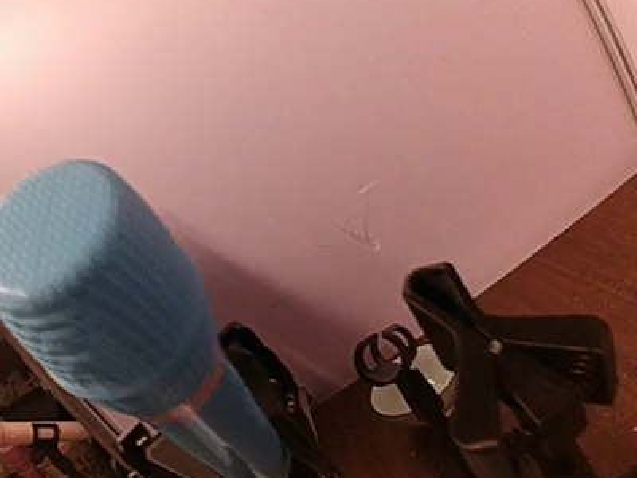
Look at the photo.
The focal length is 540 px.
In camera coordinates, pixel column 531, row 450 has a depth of 126 millimeters.
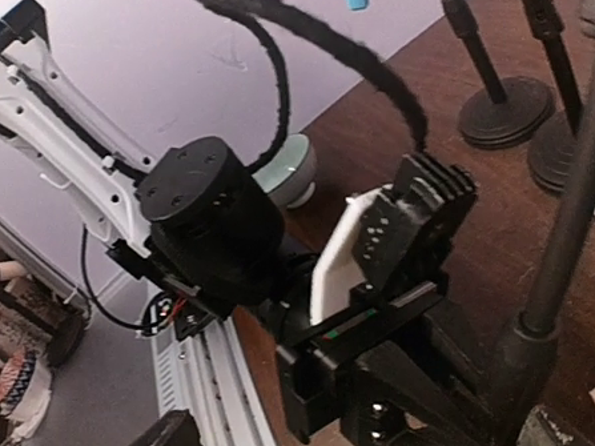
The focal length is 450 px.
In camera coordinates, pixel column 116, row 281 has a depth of 780 millimeters.
